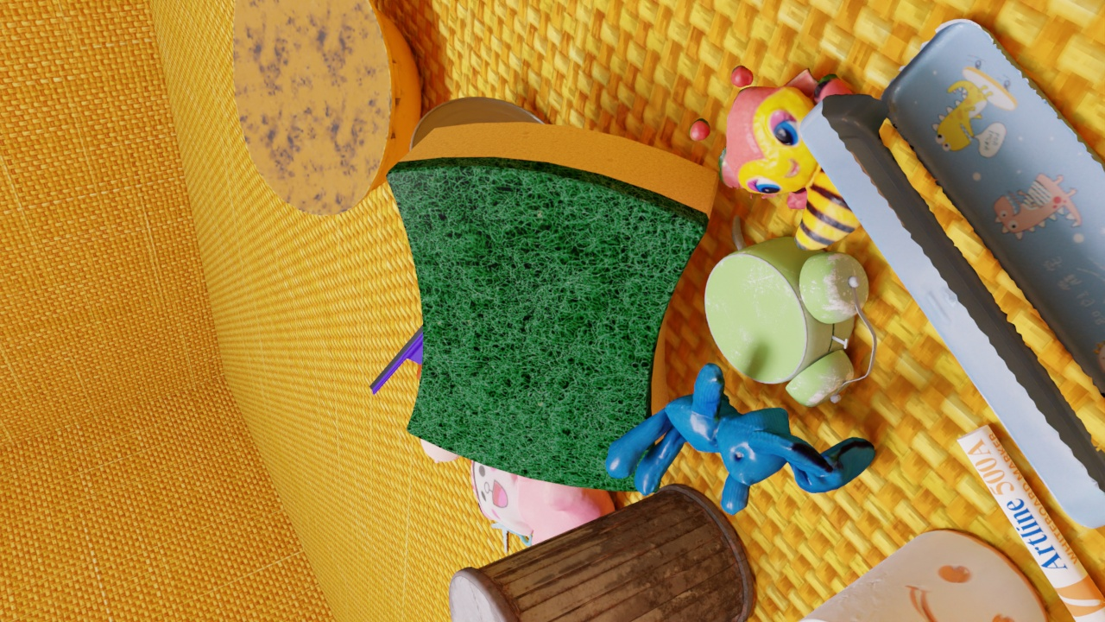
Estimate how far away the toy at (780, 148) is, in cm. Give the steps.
Endpoints: (807, 70), (807, 250)
Real span: about 9.5 cm
Span in pixels = 250 - 70 = 180 px
Focal length: about 790 px
Distance = focal length * real span / span in pixels = 790 * 9.5 / 180 = 41.7 cm
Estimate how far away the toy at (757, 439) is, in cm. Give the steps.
Endpoints: (605, 466), (875, 451)
Real span: about 16.1 cm
Span in pixels = sqrt((875 - 605)^2 + (466 - 451)^2) = 270 px
Distance = focal length * real span / span in pixels = 790 * 16.1 / 270 = 47.1 cm
